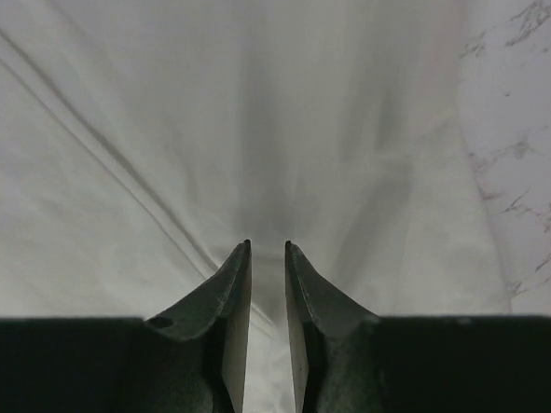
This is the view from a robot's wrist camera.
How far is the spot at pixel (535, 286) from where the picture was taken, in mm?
The camera is 202 mm from the spot at pixel (535, 286).
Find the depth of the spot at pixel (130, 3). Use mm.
Looks like 121 mm.
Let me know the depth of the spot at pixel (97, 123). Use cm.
It's roughly 13.5 cm from the lens.
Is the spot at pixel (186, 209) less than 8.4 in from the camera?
Yes.
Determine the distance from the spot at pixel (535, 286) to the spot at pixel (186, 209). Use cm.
I'd say 19.3 cm.
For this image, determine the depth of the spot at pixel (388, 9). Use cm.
About 13.3 cm from the camera.
